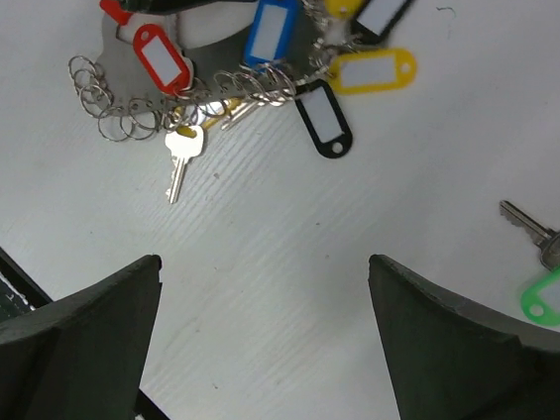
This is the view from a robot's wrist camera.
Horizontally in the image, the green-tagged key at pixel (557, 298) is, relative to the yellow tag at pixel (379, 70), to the right.
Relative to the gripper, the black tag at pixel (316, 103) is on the right.
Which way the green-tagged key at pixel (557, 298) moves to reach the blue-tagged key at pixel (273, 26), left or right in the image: left.
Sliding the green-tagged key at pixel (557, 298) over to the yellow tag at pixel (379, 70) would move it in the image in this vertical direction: up.
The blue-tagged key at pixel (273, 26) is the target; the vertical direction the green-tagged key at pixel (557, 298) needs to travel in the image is up.
